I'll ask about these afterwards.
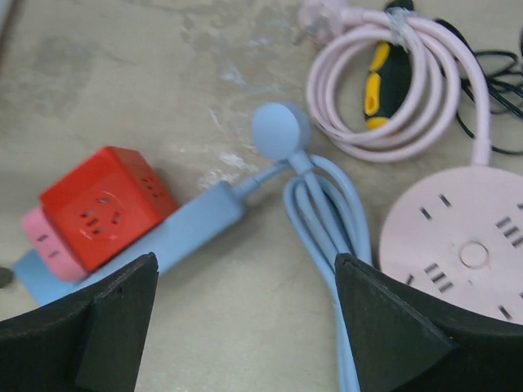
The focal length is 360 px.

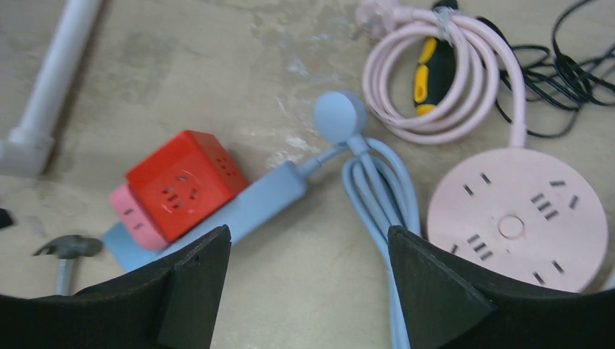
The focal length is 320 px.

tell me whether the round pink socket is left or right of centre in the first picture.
right
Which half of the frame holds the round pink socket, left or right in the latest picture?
right
